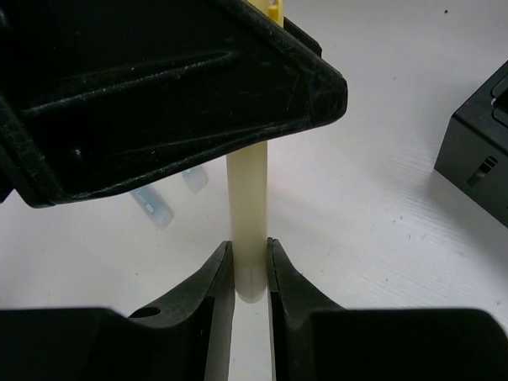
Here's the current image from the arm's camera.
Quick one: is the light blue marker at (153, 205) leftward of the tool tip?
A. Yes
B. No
A
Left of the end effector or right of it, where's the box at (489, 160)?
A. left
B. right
B
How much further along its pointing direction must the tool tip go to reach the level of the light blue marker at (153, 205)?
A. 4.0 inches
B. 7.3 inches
B
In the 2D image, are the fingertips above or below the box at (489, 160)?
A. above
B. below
B
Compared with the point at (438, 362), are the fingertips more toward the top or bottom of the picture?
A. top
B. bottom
A
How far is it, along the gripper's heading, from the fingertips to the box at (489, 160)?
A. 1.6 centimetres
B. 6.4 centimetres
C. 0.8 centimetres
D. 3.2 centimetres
B
